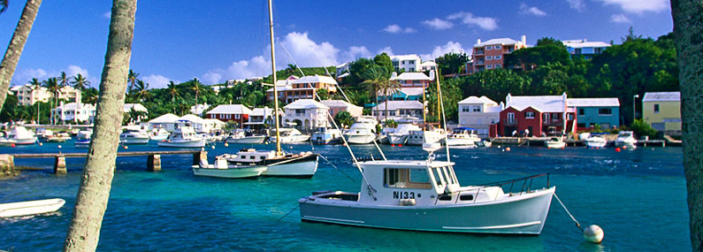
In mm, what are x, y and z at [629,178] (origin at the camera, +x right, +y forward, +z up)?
(21093, 42476, -4036)

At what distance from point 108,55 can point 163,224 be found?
18246 millimetres

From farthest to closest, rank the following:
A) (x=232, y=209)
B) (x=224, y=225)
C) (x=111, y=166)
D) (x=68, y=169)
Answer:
(x=68, y=169) > (x=232, y=209) > (x=224, y=225) > (x=111, y=166)

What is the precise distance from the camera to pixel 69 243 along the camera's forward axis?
564 centimetres

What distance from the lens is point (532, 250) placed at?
18.5 meters

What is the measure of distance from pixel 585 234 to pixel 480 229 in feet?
12.2

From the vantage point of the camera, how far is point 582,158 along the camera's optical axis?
6294 cm

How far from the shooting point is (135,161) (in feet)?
185

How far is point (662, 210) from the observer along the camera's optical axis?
27544 millimetres

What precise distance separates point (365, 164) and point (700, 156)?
16741mm

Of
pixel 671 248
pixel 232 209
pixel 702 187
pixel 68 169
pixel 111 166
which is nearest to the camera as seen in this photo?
pixel 702 187

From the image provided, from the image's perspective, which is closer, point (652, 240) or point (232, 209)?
point (652, 240)

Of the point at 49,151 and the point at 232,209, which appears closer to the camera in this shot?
the point at 232,209

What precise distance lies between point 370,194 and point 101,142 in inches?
623

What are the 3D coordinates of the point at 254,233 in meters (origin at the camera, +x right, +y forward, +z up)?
(-3.83, 20.89, -4.23)

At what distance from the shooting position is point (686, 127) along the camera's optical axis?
13.4 ft

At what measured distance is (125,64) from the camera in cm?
582

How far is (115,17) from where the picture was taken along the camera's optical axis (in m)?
5.80

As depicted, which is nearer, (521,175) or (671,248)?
(671,248)

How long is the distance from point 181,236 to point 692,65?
1879 cm

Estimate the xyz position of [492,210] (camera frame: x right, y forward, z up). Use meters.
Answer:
(4.96, 19.44, -3.00)

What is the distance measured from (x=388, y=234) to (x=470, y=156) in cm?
5056

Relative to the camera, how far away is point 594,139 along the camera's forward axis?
81987 millimetres
